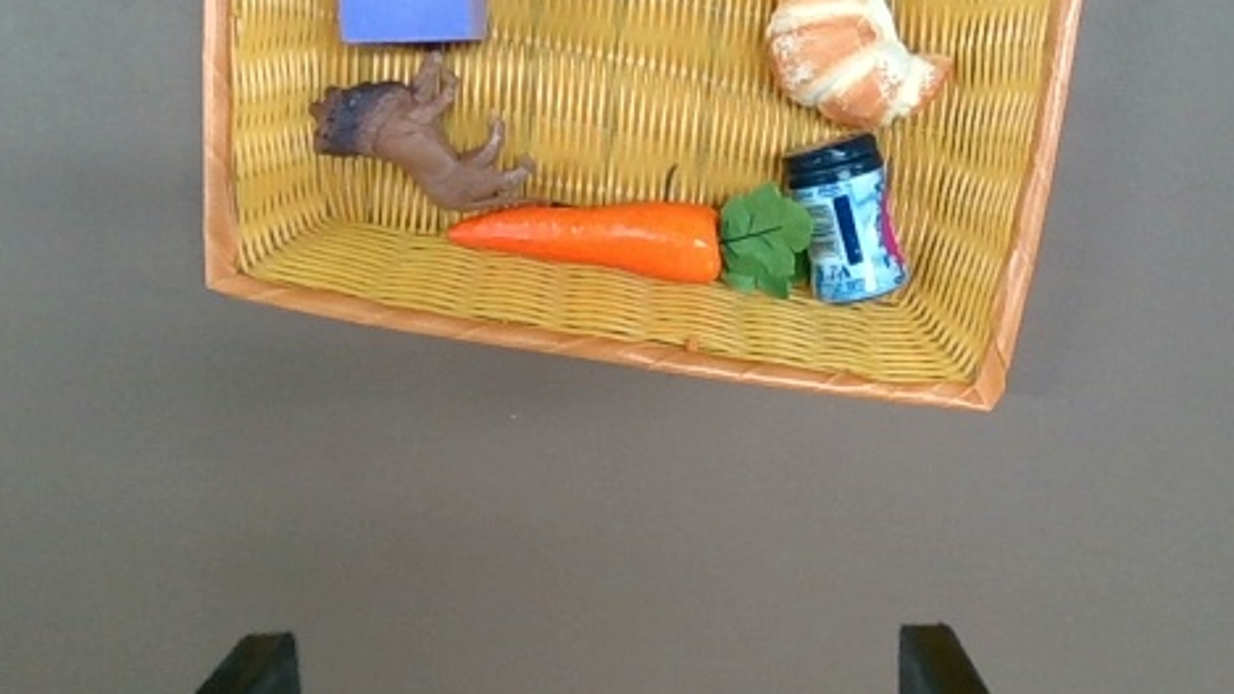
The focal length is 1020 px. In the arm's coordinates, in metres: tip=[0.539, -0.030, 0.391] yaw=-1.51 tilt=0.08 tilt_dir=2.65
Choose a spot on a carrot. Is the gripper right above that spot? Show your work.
Carrot: pixel (656, 240)
Going straight down, the gripper lands at: (673, 261)
Error right in the image ≈ -0.008 m
Error up in the image ≈ 0.010 m
Image right, in the arm's axes = (cos(yaw), sin(yaw)) = (cos(-1.51), sin(-1.51)) = (0.061, -0.998)
Image up, in the arm's axes = (-sin(yaw), cos(yaw)) = (0.998, 0.061)
Move = error right * image right + error up * image up = -0.008 * (0.061, -0.998) + 0.010 * (0.998, 0.061) = (0.009, 0.009) m
Goal = tip + move = (0.539, -0.030) + (0.009, 0.009) = (0.548, -0.021) m
Distance to move = sqrt(0.009^2 + 0.009^2) = 0.013 m
Lined up (within 0.02 m)? 0.013 < 0.02, so yes
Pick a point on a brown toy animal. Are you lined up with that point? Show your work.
Brown toy animal: pixel (382, 122)
Going straight down, the gripper lands at: (673, 261)
Error right in the image ≈ -0.142 m
Error up in the image ≈ 0.070 m
Image right, in the arm's axes = (cos(yaw), sin(yaw)) = (cos(-1.51), sin(-1.51)) = (0.061, -0.998)
Image up, in the arm's axes = (-sin(yaw), cos(yaw)) = (0.998, 0.061)
Move = error right * image right + error up * image up = -0.142 * (0.061, -0.998) + 0.070 * (0.998, 0.061) = (0.061, 0.146) m
Goal = tip + move = (0.539, -0.030) + (0.061, 0.146) = (0.600, 0.116) m
Distance to move = sqrt(0.061^2 + 0.146^2) = 0.158 m
Lined up (within 0.02 m)? 0.158 >= 0.02, so no
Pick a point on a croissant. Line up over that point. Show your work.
Croissant: pixel (843, 64)
Going straight down, the gripper lands at: (673, 261)
Error right in the image ≈ 0.081 m
Error up in the image ≈ 0.095 m
Image right, in the arm's axes = (cos(yaw), sin(yaw)) = (cos(-1.51), sin(-1.51)) = (0.061, -0.998)
Image up, in the arm's axes = (-sin(yaw), cos(yaw)) = (0.998, 0.061)
Move = error right * image right + error up * image up = 0.081 * (0.061, -0.998) + 0.095 * (0.998, 0.061) = (0.100, -0.075) m
Goal = tip + move = (0.539, -0.030) + (0.100, -0.075) = (0.639, -0.105) m
Distance to move = sqrt(0.100^2 + (-0.075)^2) = 0.125 m
Lined up before moving (within 0.02 m)? 0.125 >= 0.02, so no
